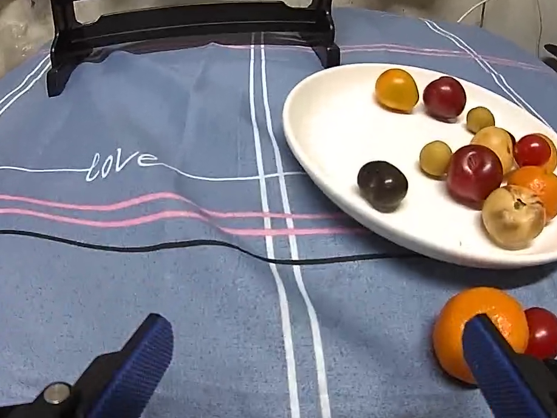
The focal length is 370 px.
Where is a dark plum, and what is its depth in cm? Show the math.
Location: (381, 186)
Endpoints: (362, 165), (401, 203)
Apparent size = √((401 − 362)² + (203 − 165)²) = 54 px
True size ≈ 3.2 cm
Distance = focal length × true size ÷ apparent size = 370 × 3.2 ÷ 54 = 21.9 cm
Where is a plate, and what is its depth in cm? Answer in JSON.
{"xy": [317, 130], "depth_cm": 27.9}
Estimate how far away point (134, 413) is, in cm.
7.8
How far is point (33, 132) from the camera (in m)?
0.271
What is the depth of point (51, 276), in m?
0.170
